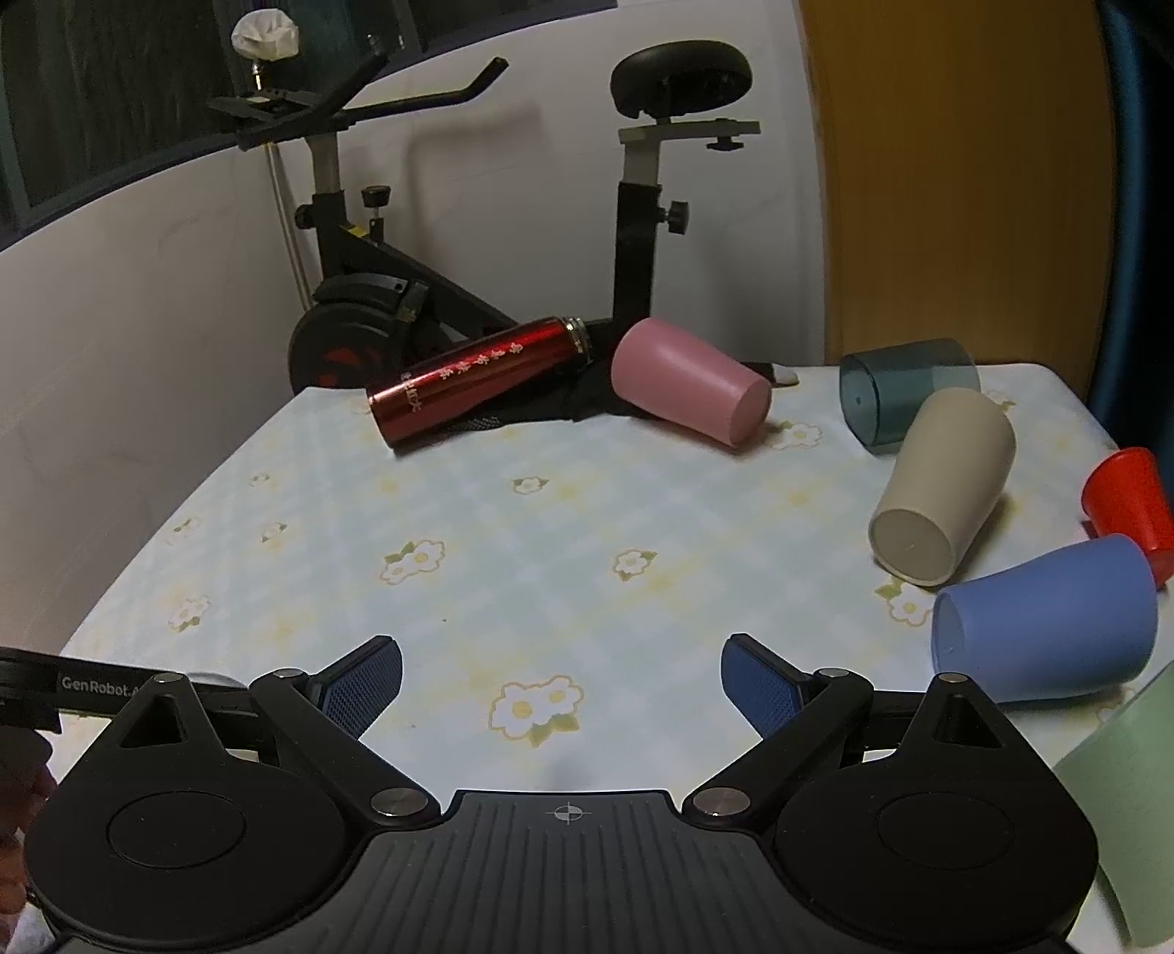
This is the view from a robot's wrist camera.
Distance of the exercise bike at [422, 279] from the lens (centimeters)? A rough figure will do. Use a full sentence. Looking through the camera, the exercise bike at [422, 279] is about 90 centimeters away.
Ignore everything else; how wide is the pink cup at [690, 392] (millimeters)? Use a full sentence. The true width of the pink cup at [690, 392] is 63 millimeters.
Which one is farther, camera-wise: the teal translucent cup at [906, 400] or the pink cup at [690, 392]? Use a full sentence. Ranking the teal translucent cup at [906, 400] and the pink cup at [690, 392] by depth, the farther comes out as the pink cup.
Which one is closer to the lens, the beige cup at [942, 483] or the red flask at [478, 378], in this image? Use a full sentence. Between the beige cup at [942, 483] and the red flask at [478, 378], the lens is nearest to the beige cup.
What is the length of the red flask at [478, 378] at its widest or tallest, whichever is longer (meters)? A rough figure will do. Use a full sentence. A ruler laid along the red flask at [478, 378] would read about 0.20 meters.
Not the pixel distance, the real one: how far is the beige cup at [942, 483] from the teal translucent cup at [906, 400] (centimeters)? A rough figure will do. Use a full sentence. The straight-line distance between the beige cup at [942, 483] and the teal translucent cup at [906, 400] is 10 centimeters.
